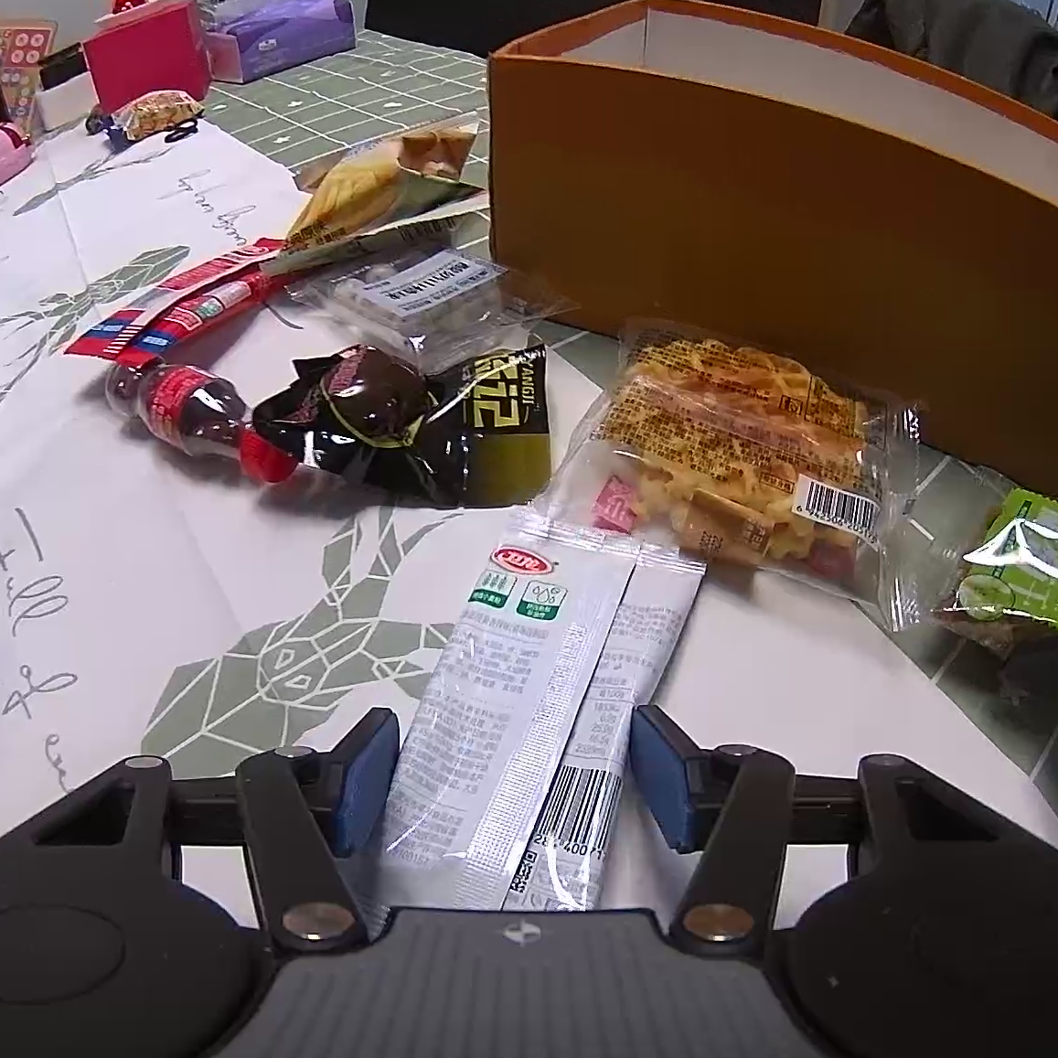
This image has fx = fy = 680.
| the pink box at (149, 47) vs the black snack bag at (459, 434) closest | black snack bag |
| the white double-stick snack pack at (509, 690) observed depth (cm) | 16.9 |
